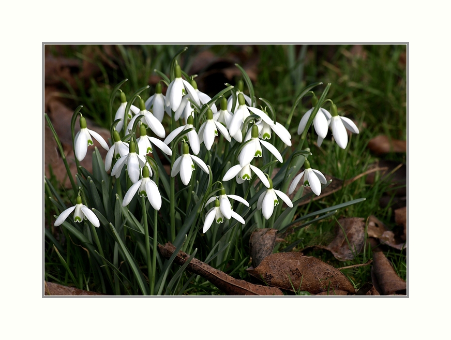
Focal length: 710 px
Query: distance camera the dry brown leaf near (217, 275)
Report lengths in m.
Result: 0.417 m
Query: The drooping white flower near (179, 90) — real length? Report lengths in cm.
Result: 2.6 cm
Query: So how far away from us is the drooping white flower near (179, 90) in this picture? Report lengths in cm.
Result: 41.3 cm
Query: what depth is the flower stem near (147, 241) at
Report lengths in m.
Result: 0.398 m
